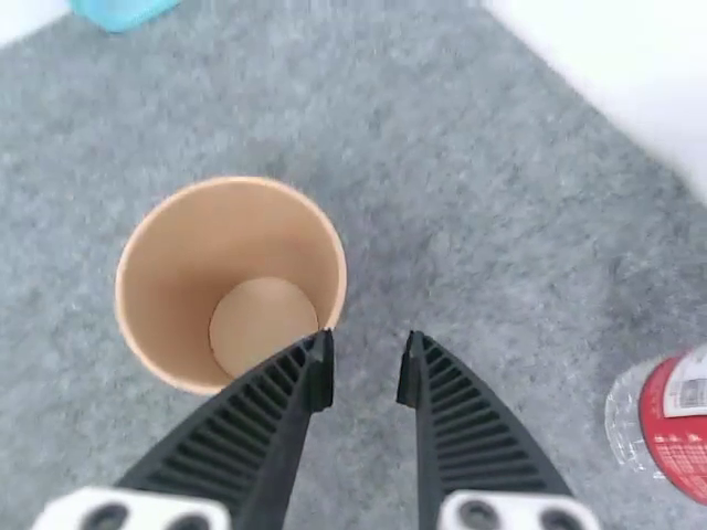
[INFO] nearer item, the point at (171, 126) vs the point at (651, 472): the point at (651, 472)
[INFO] the point at (159, 299) distance to camera: 187 mm
[INFO] depth to the point at (245, 457): 87 mm
[INFO] closer: the point at (239, 399) or the point at (273, 295): the point at (239, 399)
[INFO] the point at (274, 191) observed depth: 177 mm
